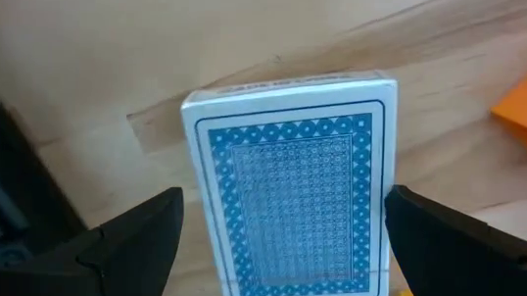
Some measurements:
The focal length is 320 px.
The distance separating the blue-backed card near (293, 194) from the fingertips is 0.004 m.
